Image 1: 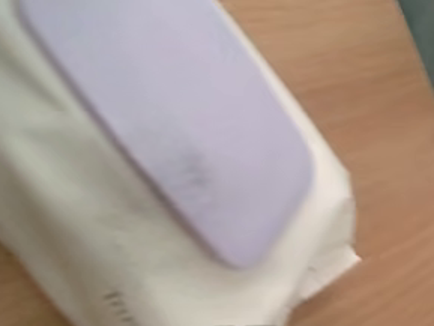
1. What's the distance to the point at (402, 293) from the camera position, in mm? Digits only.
329
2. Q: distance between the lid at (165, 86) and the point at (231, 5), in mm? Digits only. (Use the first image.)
145
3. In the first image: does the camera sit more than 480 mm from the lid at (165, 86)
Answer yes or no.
No
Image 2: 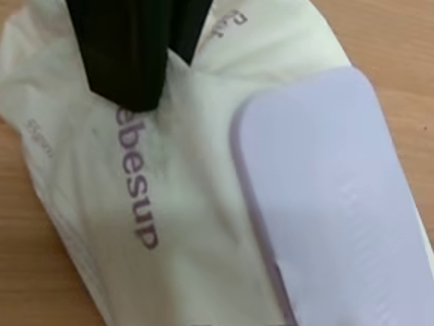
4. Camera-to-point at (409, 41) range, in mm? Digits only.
335
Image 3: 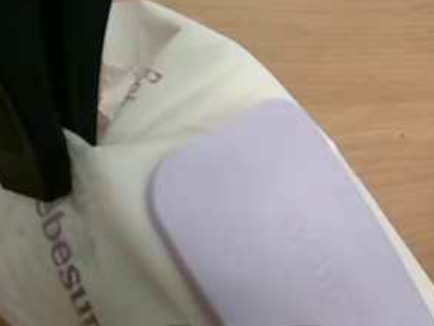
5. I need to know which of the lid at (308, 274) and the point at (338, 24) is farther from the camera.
point at (338, 24)
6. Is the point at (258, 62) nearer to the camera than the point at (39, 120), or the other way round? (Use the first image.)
point at (39, 120)
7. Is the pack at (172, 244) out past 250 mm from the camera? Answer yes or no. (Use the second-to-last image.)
No
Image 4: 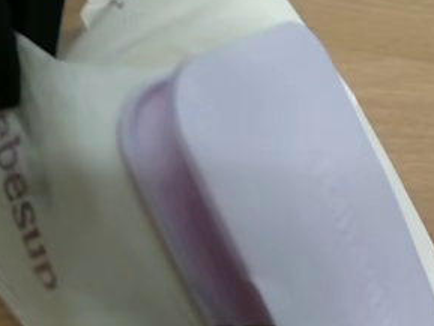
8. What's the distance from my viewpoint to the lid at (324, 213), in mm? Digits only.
132
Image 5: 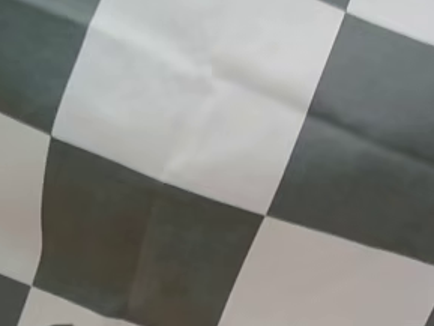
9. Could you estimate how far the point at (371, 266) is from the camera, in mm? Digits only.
434
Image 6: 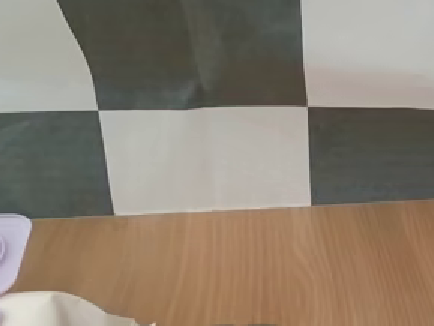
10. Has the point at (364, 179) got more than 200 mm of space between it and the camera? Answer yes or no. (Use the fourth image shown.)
No
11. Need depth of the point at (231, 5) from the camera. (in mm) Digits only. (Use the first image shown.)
329
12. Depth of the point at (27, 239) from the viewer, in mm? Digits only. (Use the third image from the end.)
133
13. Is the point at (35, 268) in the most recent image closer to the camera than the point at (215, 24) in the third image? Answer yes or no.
No
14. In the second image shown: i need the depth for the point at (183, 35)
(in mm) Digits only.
153
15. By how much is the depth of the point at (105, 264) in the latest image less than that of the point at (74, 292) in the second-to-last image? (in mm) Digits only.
85
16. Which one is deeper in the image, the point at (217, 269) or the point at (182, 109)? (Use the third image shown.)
point at (182, 109)
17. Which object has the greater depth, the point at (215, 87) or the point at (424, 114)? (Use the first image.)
point at (424, 114)
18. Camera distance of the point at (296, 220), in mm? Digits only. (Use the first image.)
222
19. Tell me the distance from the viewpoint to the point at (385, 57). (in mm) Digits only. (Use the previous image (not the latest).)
394
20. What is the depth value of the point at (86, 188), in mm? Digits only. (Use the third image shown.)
149
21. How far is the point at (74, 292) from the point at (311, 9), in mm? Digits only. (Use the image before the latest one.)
298
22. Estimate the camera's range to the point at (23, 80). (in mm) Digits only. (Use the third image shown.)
133
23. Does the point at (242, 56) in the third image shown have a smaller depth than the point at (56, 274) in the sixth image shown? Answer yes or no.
Yes
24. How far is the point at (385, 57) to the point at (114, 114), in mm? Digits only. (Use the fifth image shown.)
190
